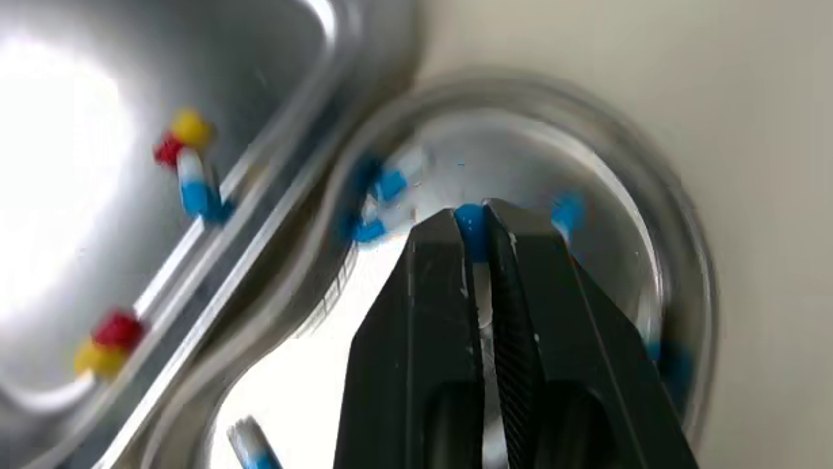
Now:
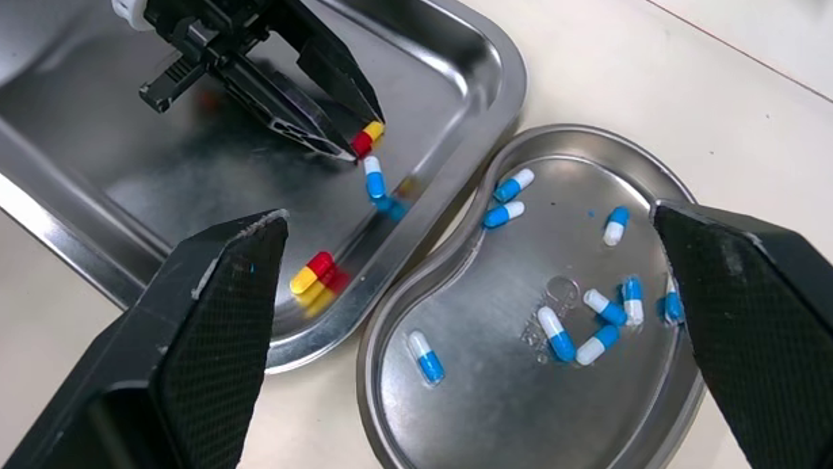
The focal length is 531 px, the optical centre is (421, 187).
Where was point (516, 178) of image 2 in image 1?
[401, 165]
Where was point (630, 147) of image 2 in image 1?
[580, 92]
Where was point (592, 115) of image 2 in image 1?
[537, 30]
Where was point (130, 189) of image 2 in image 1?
out of view
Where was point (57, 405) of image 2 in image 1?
on the gripper
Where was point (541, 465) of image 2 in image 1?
out of view
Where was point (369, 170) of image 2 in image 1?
[182, 167]
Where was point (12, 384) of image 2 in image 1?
out of view
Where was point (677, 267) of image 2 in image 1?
on the gripper
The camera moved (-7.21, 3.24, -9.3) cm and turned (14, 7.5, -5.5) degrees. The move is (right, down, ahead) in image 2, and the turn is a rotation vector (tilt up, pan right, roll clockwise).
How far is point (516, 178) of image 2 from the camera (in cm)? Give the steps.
In image 1: (401, 165)
Lens distortion: small
With the camera's turn undone = (401, 165) rotated by (-14, -7.5, 5.5) degrees = (325, 292)
Disparity in x = 325 - 516 = -191 px
Pixels from centre = 325 - 421 = -96 px
Depth = (focal length * move right - pixels from centre * move ahead) / disparity = (531 * (-7.21) - (-96) * (-9.3)) / (-191) = (-3828.51 - 892.8) / (-191) = -4721.31 / (-191) = 24.7 cm
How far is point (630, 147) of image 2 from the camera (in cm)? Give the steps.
In image 1: (580, 92)
Lens distortion: small
With the camera's turn undone = (580, 92) rotated by (-14, -7.5, 5.5) degrees = (507, 235)
Disparity in x = 507 - 630 = -123 px
Pixels from centre = 507 - 421 = 86 px
Depth = (focal length * move right - pixels from centre * move ahead) / disparity = (531 * (-7.21) - 86 * (-9.3)) / (-123) = (-3828.51 - (-799.8)) / (-123) = -3028.71 / (-123) = 24.6 cm
